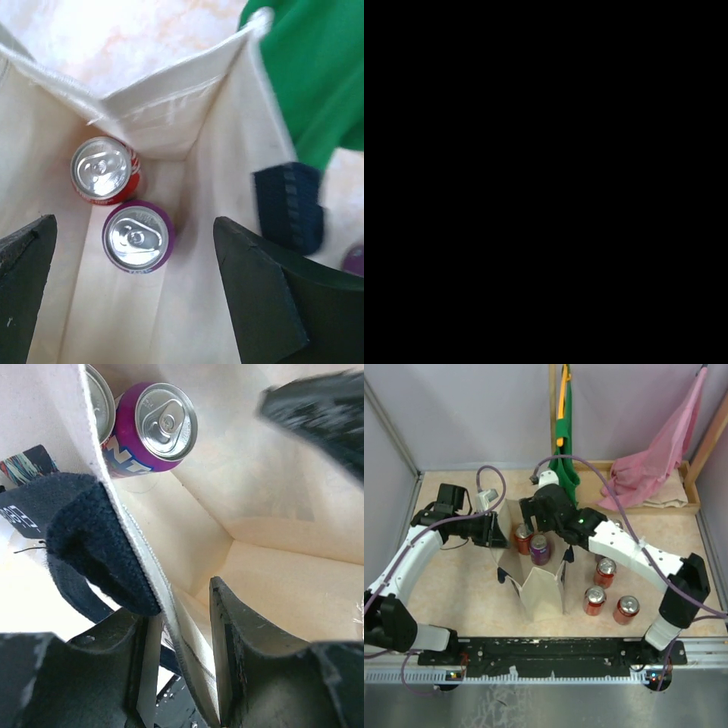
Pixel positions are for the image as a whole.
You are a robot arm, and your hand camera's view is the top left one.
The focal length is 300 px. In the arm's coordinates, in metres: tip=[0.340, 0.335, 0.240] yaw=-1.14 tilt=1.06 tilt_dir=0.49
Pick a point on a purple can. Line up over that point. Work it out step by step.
Purple can: at (137, 236)
Spot straight below the gripper: (149, 231)
Offset right in the image: about -0.010 m
Offset up in the image: about -0.004 m
Image right, in the arm's axes = (cos(yaw), sin(yaw)) = (cos(-1.14), sin(-1.14)) = (0.418, -0.909)
Image up, in the arm's axes = (-sin(yaw), cos(yaw)) = (0.909, 0.418)
Move = offset right * image right + offset up * image up = -0.010 * (0.418, -0.909) + (-0.004) * (0.909, 0.418) = (-0.008, 0.007) m
Goal = tip + move = (0.340, 0.335) + (-0.008, 0.007) = (0.332, 0.342) m
Distance to move = sqrt((-0.008)^2 + 0.007^2) = 0.011 m
Lined up already (within 0.02 m)? 0.011 < 0.02, so yes
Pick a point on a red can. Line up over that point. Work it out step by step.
Red can: at (102, 170)
Spot straight below the gripper: (149, 231)
Offset right in the image: about -0.041 m
Offset up in the image: about 0.051 m
Image right, in the arm's axes = (cos(yaw), sin(yaw)) = (cos(-1.14), sin(-1.14)) = (0.418, -0.909)
Image up, in the arm's axes = (-sin(yaw), cos(yaw)) = (0.909, 0.418)
Move = offset right * image right + offset up * image up = -0.041 * (0.418, -0.909) + 0.051 * (0.909, 0.418) = (0.029, 0.059) m
Goal = tip + move = (0.340, 0.335) + (0.029, 0.059) = (0.369, 0.394) m
Distance to move = sqrt(0.029^2 + 0.059^2) = 0.066 m
Lined up already (within 0.02 m)? 0.066 >= 0.02, so no
